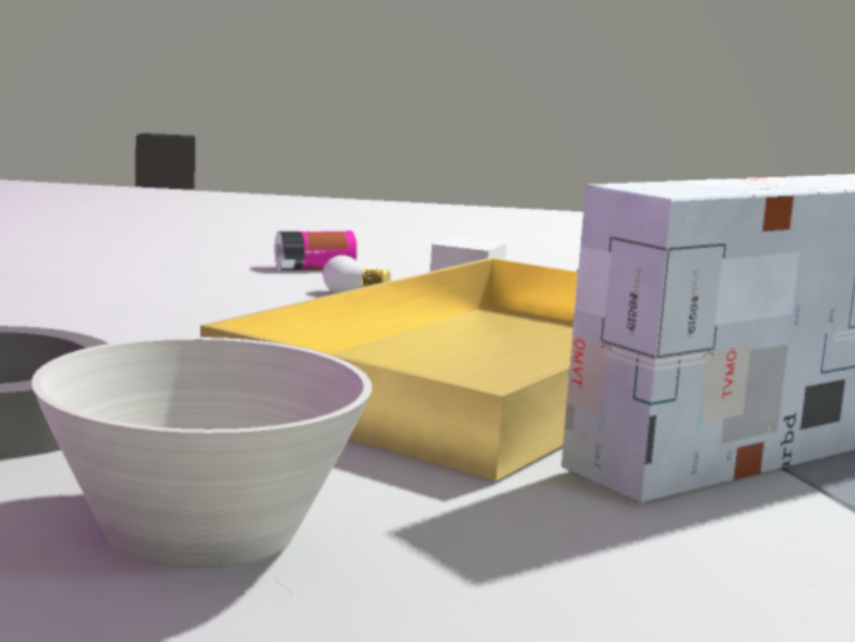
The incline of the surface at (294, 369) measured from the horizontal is 68 deg.
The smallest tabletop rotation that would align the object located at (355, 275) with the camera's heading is 72 deg.
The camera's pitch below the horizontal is 13 deg.
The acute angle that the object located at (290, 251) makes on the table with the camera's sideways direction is 21 deg.
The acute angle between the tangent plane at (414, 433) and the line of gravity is 0 deg.
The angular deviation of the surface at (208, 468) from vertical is 23 deg.
